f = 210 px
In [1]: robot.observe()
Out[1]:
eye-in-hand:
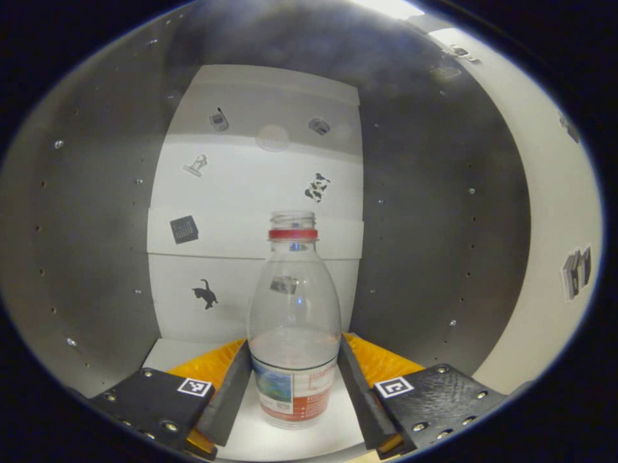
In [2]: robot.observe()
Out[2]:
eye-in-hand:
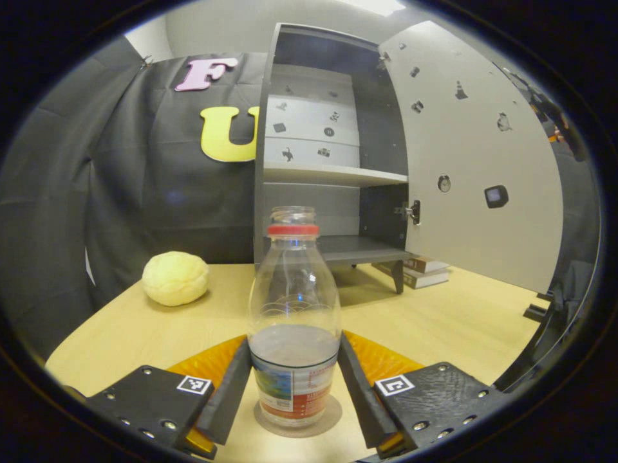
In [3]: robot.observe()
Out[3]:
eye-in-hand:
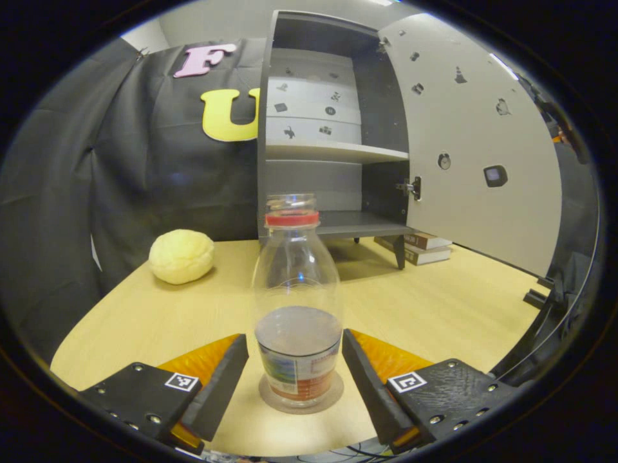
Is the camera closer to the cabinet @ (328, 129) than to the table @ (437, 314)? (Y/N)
N.

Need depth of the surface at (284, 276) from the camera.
Around 11.3 cm.

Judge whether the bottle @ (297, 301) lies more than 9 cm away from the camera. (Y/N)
Y.

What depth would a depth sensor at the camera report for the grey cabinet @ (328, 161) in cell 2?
Around 68.8 cm.

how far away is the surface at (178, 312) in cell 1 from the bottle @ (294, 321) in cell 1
Around 27.9 cm.

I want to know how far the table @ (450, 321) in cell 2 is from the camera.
Around 34.5 cm.

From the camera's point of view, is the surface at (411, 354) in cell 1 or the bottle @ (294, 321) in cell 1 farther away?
The surface at (411, 354) in cell 1.

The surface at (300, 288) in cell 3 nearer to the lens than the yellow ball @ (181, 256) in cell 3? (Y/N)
Y.

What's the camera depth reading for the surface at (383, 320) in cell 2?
Around 38.8 cm.

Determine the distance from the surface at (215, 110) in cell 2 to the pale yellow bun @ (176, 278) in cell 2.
Around 77.7 cm.

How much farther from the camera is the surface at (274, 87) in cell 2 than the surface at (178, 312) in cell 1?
33.3 cm.

